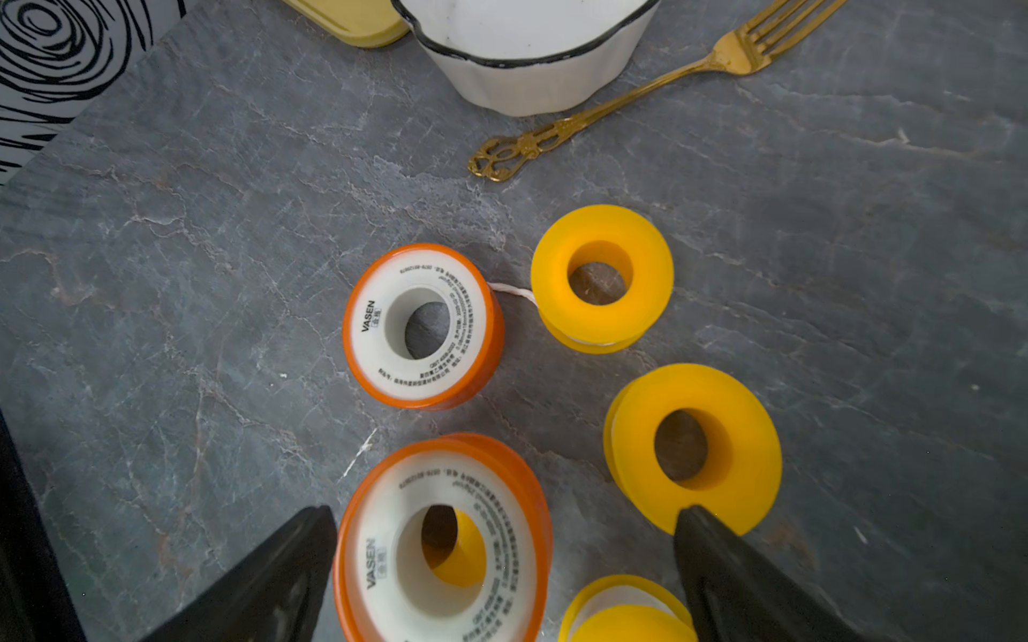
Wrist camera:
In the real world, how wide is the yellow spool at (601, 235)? 0.060 m.
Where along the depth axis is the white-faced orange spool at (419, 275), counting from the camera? 0.165 m.
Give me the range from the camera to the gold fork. 0.185 m.
